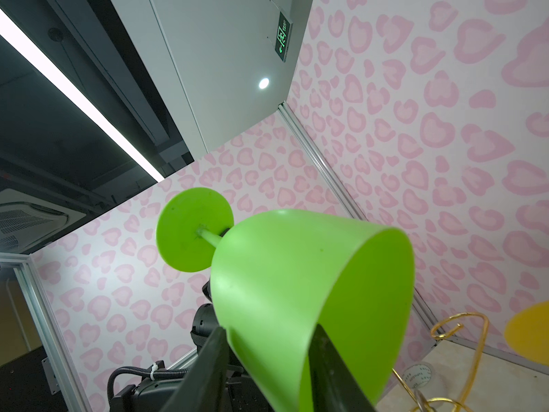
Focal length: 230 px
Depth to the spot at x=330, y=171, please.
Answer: approximately 0.886 m
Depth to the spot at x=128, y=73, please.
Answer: approximately 2.085 m
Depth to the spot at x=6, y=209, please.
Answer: approximately 1.925 m
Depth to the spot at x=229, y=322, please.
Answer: approximately 0.100 m
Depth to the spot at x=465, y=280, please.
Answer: approximately 0.606 m
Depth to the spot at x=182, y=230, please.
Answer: approximately 0.199 m
